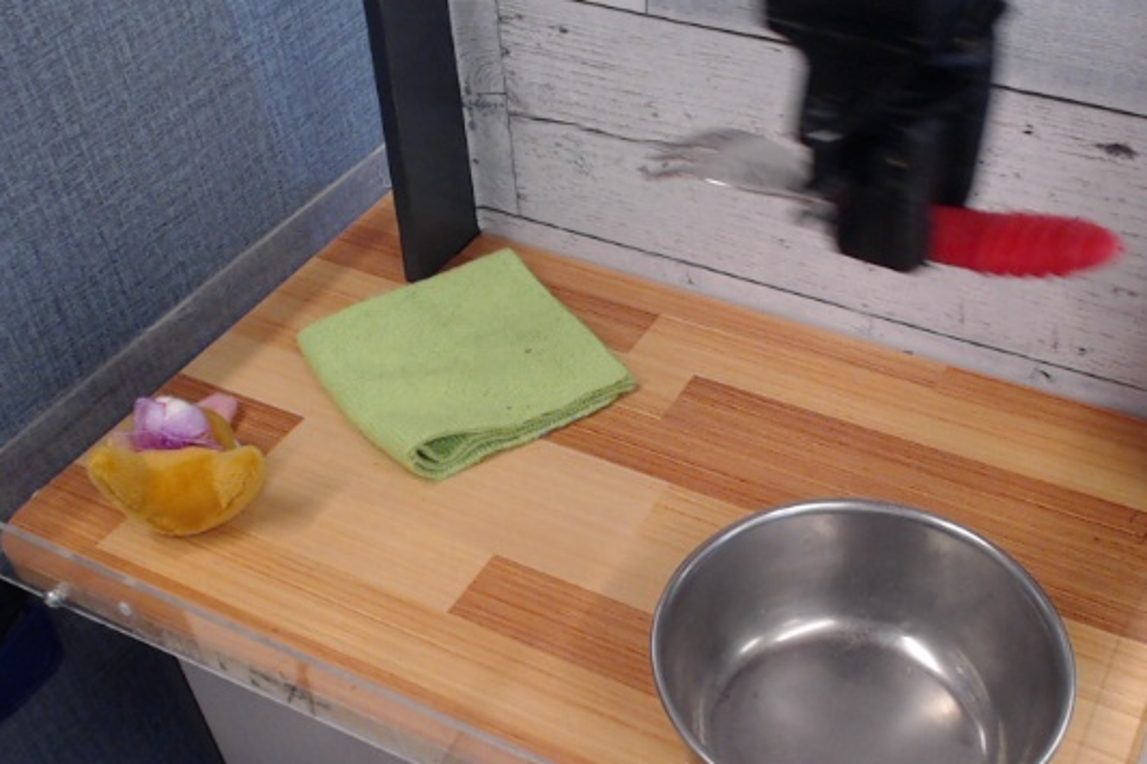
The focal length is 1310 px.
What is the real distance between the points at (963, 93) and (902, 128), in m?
0.04
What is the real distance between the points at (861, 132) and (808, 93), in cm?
2.2
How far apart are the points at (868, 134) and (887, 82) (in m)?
0.02
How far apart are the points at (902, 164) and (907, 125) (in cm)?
0.9
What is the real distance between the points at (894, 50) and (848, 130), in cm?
3.1
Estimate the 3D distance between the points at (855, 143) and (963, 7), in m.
0.04
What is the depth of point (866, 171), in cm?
31.8
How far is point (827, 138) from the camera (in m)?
0.30
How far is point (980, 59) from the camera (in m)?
0.34
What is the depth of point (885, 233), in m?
0.35
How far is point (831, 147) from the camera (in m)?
0.30
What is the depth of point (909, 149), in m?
0.32
